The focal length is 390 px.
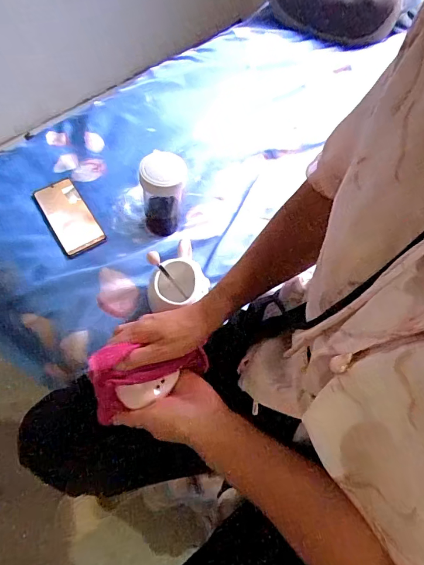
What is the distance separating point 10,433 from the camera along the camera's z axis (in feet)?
3.466

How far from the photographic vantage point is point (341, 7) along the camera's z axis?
0.988 metres

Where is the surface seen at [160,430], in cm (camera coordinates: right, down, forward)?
(-5.7, 16.5, 43.8)

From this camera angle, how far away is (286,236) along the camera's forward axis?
444mm

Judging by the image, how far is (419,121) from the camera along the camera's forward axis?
22.2 cm

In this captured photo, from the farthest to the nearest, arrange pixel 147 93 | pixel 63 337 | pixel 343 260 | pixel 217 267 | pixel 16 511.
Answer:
pixel 16 511 → pixel 147 93 → pixel 217 267 → pixel 63 337 → pixel 343 260

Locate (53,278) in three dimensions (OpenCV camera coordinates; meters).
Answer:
(-0.257, -0.006, 0.624)

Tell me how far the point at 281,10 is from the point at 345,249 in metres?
0.993

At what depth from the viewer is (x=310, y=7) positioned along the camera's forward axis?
98.6 cm

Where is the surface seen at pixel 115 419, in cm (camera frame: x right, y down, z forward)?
(-11.4, 16.2, 46.0)

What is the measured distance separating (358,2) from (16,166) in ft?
3.120

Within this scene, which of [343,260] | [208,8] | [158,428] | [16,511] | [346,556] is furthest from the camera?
[208,8]

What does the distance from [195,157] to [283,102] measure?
11.02 inches

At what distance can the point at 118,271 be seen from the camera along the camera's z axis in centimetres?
63.3

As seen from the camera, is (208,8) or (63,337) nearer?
(63,337)

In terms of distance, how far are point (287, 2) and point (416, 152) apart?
998mm

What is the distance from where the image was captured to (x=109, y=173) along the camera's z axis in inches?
28.88

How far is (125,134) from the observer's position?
0.781 metres

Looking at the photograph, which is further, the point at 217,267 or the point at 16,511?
the point at 16,511

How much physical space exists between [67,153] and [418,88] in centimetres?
67.2

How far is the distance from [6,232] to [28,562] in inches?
30.05

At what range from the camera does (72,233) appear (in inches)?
26.04

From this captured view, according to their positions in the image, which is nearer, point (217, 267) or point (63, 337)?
point (63, 337)
